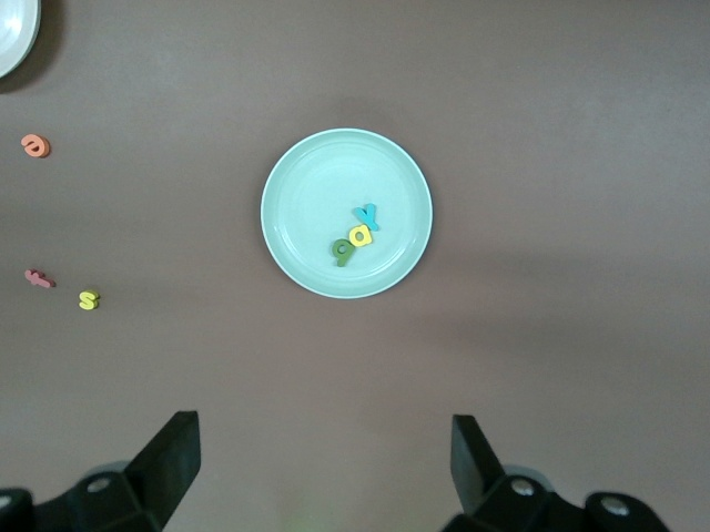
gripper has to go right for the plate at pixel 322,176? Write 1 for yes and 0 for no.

0

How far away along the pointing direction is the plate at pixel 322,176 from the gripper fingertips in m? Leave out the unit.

0.360

